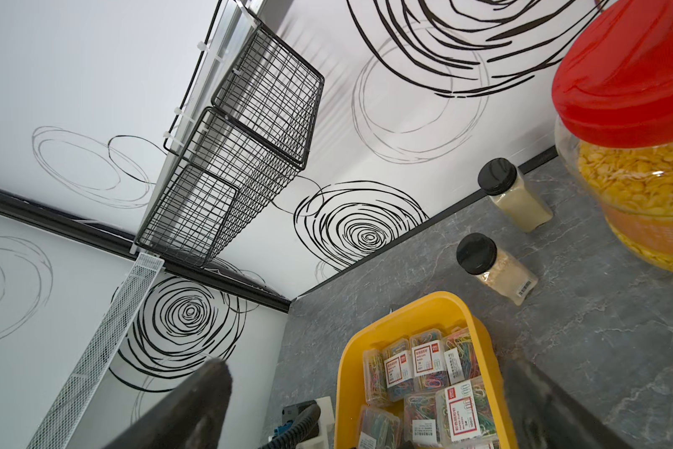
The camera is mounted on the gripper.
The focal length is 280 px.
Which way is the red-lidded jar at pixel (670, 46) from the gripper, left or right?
Right.

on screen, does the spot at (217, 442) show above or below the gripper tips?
Below.

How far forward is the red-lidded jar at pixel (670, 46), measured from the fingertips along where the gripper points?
112 millimeters.

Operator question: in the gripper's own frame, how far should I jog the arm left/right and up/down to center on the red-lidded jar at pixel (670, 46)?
163 millimeters right / 94 millimeters up.

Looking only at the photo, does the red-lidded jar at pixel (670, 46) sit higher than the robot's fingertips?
Yes.

